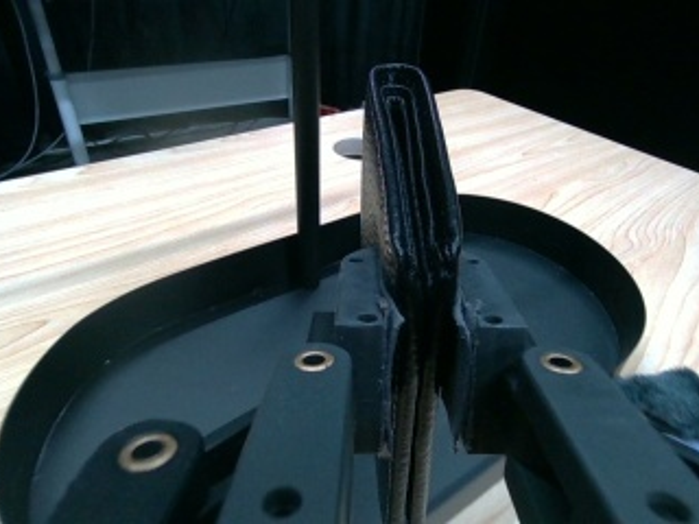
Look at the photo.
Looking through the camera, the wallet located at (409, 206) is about 96 mm away.
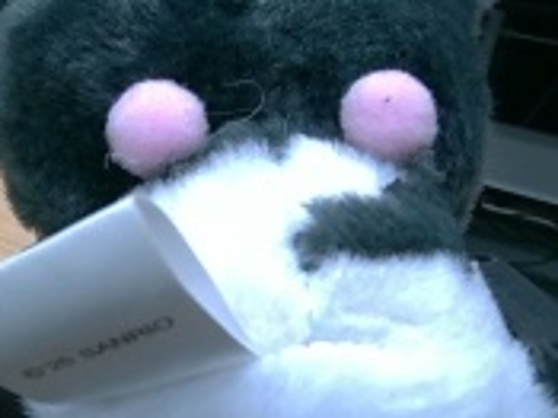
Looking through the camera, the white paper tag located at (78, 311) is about 58 mm away.
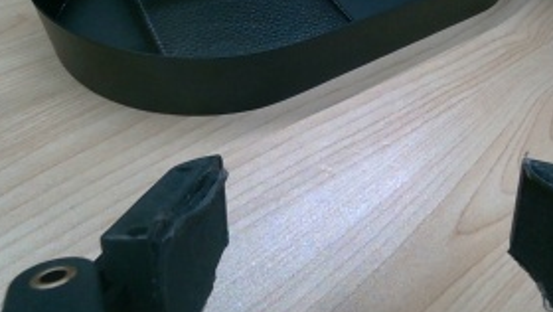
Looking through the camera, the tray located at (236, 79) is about 177 mm away.
